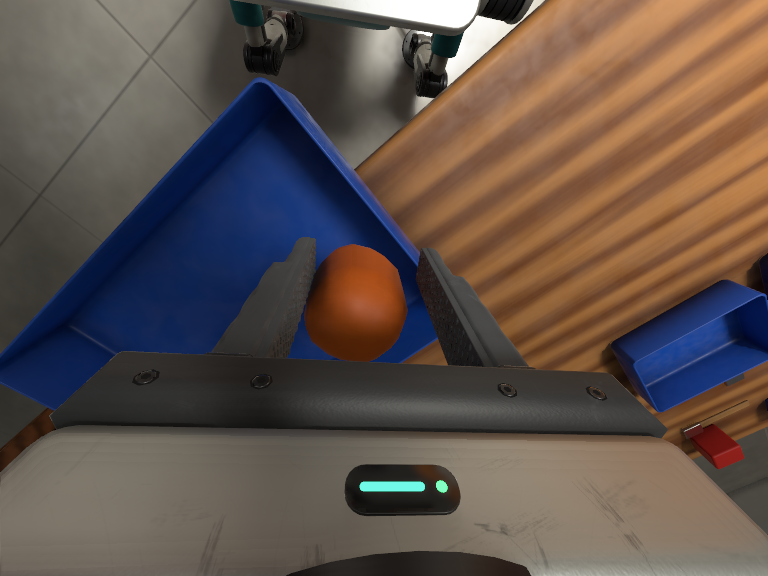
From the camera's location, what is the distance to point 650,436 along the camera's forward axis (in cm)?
6.9

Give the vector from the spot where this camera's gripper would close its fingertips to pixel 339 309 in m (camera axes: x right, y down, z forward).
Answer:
(-0.012, 0.030, -0.047)

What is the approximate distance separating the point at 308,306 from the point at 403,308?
54 mm

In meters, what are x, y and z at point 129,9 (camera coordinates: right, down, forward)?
(-0.678, -0.742, 0.821)

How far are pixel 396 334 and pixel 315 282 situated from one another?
5.6cm

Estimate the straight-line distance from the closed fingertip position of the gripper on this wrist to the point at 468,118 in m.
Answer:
0.228

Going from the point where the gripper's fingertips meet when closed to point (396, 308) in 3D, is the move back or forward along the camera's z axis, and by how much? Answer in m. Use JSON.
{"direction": "back", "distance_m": 0.037}

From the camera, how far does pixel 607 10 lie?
0.974 feet

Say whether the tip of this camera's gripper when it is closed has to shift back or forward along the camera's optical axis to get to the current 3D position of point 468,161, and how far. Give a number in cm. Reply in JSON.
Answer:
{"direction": "forward", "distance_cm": 14.3}

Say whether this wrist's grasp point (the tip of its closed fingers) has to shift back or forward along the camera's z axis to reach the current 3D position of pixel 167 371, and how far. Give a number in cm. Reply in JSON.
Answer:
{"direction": "back", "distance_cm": 13.8}

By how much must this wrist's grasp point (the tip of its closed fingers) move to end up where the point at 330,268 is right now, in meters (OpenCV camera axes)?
(-0.020, 0.008, -0.032)

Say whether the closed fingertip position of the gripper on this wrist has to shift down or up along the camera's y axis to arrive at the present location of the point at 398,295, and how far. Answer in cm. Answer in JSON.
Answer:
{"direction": "down", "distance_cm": 2.3}

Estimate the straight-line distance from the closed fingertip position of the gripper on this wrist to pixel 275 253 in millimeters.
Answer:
214

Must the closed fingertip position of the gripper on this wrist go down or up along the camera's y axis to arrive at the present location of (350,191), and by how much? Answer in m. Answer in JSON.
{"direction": "up", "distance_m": 0.092}

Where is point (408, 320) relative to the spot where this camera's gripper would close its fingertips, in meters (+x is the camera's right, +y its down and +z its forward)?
(0.042, 0.061, 0.190)

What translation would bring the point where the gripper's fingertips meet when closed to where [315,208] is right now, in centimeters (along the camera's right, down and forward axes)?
(-6.9, -7.4, 15.2)

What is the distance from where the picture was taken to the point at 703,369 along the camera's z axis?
49.6 cm

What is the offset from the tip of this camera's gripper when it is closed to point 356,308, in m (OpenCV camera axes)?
(-0.003, 0.030, -0.047)

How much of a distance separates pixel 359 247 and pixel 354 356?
2.78 inches

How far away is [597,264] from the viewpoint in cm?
42.1
